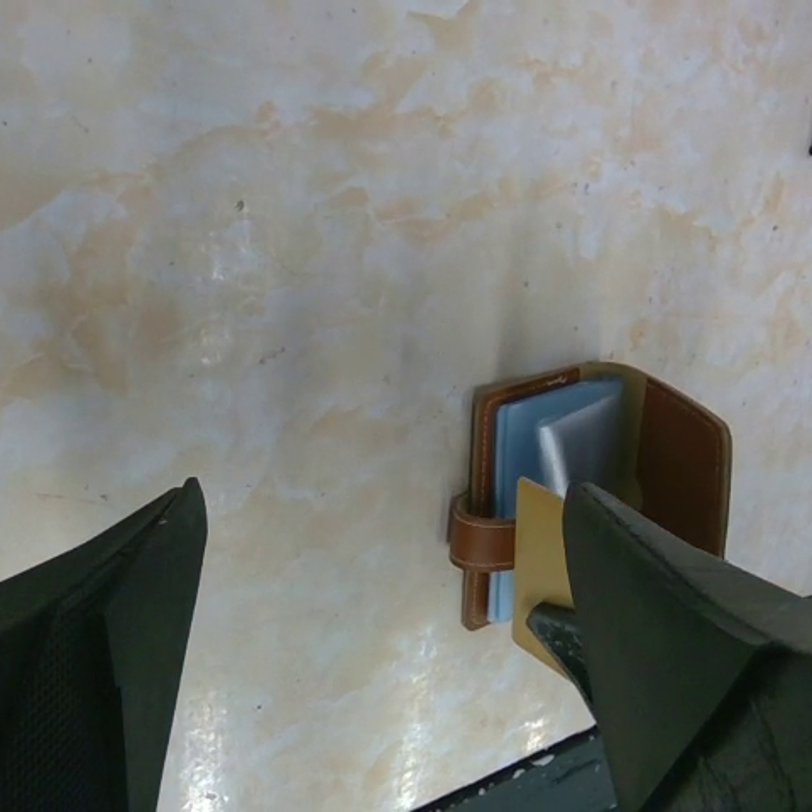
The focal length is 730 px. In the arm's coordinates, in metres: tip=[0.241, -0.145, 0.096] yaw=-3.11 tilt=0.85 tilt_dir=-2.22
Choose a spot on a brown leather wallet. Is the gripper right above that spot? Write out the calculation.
Brown leather wallet: at (672, 486)
Where the gripper would land: (217, 415)
Error right in the image: about 0.164 m
Error up in the image: about -0.042 m
Image right, in the arm's axes = (cos(yaw), sin(yaw)) = (cos(-3.11), sin(-3.11)) = (-1.000, -0.032)
Image up, in the arm's axes = (-sin(yaw), cos(yaw)) = (0.032, -1.000)
Move = error right * image right + error up * image up = 0.164 * (-1.000, -0.032) + (-0.042) * (0.032, -1.000) = (-0.165, 0.037) m
Target = tip + move = (0.241, -0.145) + (-0.165, 0.037) = (0.076, -0.108) m
Distance to move = sqrt((-0.165)^2 + 0.037^2) = 0.169 m
Lined up (within 0.02 m)? 0.169 >= 0.02, so no
